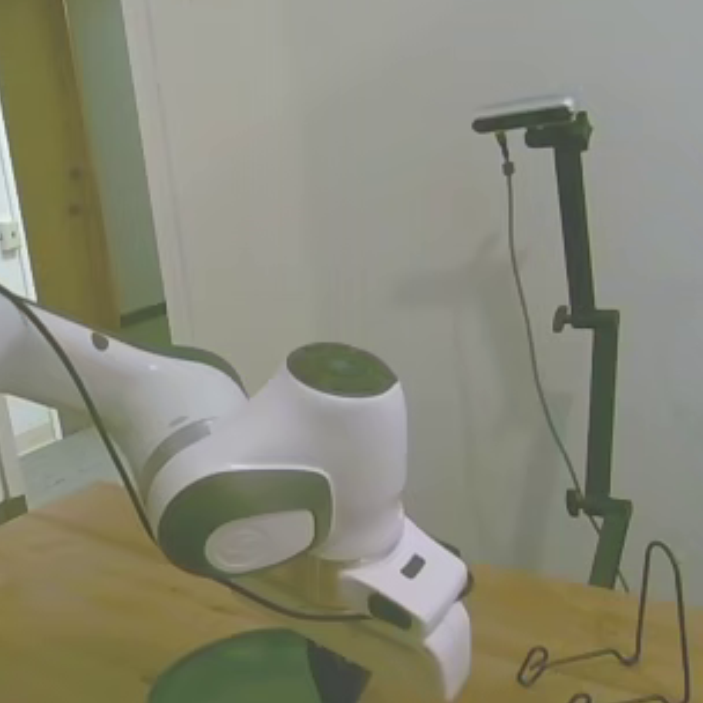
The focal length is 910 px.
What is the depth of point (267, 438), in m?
0.547
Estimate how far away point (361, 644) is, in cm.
66.6
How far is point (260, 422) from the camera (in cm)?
55.2
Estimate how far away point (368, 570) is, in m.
0.609
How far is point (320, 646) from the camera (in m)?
0.713
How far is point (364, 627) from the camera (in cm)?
65.8
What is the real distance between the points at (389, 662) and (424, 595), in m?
0.082
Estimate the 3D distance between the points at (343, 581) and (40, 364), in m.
0.247
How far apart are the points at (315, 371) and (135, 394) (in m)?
0.136
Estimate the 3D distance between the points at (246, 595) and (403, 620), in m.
0.166
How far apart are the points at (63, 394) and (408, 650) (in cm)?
29.9
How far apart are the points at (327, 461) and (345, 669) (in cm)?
23.4
